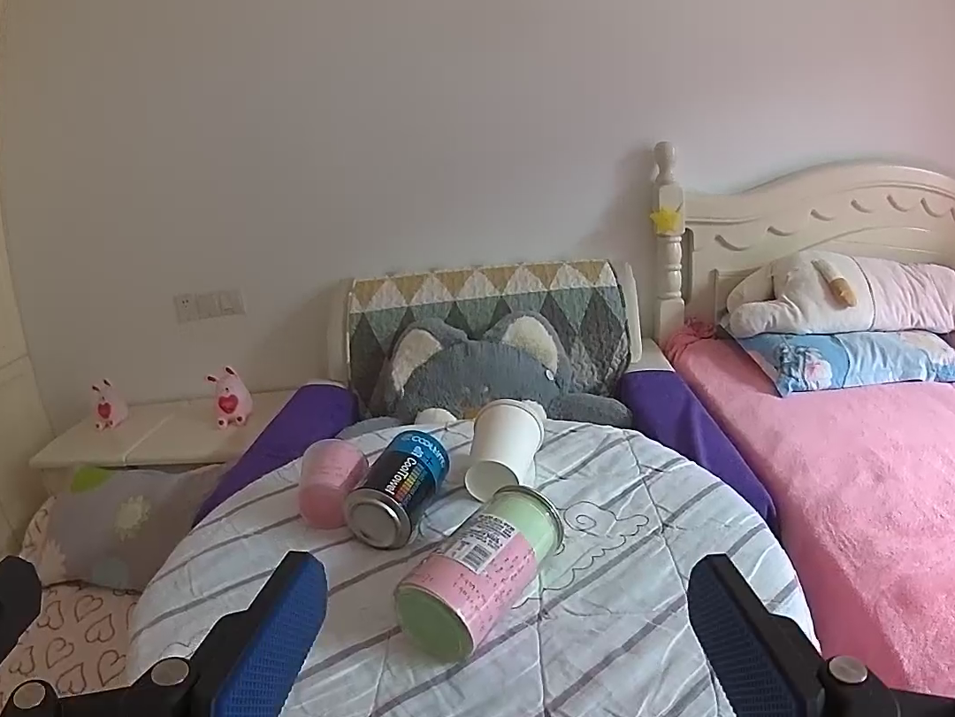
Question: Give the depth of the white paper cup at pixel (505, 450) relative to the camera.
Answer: Close to 20.0 inches.

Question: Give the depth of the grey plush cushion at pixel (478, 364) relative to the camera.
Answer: Close to 44.4 inches.

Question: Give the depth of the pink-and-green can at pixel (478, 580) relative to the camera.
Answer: Close to 13.3 inches.

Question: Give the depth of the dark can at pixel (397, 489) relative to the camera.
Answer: Close to 17.7 inches.

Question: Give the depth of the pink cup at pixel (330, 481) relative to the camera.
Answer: Close to 18.8 inches.

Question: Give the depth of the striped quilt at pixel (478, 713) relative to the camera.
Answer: Close to 11.7 inches.

